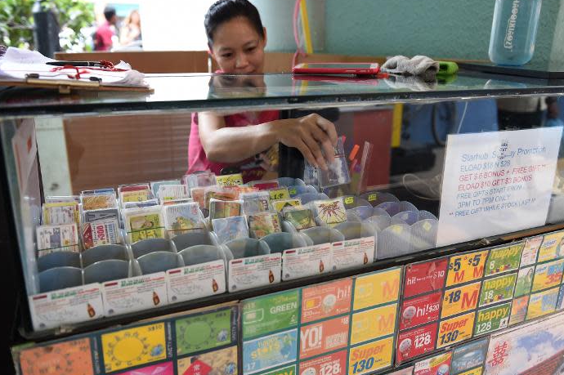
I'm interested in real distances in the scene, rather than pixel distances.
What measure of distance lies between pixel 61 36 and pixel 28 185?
334 centimetres

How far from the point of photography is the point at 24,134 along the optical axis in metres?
0.76

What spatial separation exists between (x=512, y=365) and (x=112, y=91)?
1.15 m

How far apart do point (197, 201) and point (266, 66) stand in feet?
6.56

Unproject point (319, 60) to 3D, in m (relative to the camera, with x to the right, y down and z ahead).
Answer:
(0.21, -0.71, 2.50)

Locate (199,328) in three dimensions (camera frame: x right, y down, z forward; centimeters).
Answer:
(-14, 24, 77)

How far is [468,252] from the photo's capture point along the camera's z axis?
1.00m

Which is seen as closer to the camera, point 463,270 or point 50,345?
point 50,345

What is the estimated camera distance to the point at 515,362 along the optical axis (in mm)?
1158

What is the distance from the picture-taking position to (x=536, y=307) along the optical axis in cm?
114

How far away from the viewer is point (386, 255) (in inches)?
37.1

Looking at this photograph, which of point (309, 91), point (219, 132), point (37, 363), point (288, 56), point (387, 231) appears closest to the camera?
point (37, 363)

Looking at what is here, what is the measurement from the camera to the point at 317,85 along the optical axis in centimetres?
90

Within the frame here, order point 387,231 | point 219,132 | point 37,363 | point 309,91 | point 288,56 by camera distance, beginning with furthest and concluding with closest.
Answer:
point 288,56 > point 219,132 > point 387,231 > point 309,91 > point 37,363

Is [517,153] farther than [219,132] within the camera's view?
No

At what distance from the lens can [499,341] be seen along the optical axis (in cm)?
111

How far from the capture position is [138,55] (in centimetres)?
210

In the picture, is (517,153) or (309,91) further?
(517,153)

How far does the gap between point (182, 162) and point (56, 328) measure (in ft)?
5.44

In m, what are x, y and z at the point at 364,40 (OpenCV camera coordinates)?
(0.44, -0.78, 2.37)

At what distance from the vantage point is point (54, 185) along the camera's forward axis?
147 cm

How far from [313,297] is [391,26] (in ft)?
5.63

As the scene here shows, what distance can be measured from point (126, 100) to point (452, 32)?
156 cm
